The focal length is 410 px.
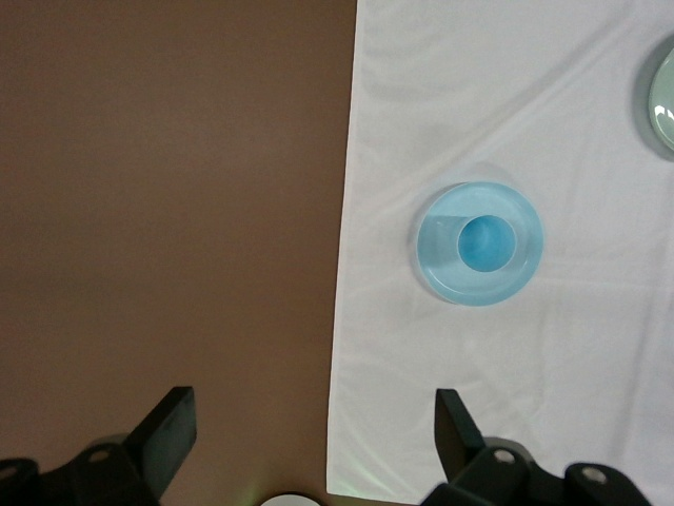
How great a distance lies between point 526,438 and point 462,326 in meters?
0.223

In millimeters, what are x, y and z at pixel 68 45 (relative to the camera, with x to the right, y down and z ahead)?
(-384, -299, 573)

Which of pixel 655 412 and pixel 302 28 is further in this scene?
pixel 655 412

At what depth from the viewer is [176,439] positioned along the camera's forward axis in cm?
13.5

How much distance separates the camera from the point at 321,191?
0.601m

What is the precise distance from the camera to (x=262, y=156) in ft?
1.948

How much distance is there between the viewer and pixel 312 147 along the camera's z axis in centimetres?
58.9

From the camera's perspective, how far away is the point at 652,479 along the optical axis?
66.5 centimetres

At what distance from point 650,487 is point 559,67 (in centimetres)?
68.1

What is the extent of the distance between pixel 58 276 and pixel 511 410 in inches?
29.51

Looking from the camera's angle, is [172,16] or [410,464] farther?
[410,464]

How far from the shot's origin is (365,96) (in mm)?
575

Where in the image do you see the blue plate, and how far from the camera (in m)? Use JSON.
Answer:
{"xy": [434, 226], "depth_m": 0.601}

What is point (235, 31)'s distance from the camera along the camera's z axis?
0.564 meters

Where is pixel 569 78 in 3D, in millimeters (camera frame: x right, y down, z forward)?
(319, -249, 563)

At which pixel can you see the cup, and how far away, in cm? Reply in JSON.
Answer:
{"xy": [484, 240], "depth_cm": 59.4}

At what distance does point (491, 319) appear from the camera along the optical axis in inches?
24.75

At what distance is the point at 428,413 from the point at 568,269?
12.34 inches

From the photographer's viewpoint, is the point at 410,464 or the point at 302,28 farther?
the point at 410,464
